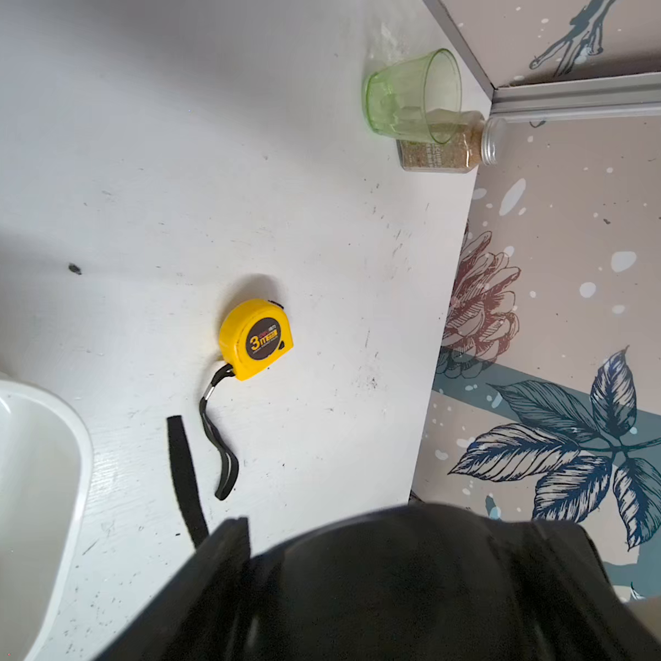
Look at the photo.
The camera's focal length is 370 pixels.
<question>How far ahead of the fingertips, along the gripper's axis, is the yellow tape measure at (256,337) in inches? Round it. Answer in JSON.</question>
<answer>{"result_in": 8}</answer>
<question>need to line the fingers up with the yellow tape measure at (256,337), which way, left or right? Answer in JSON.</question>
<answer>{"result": "left"}</answer>
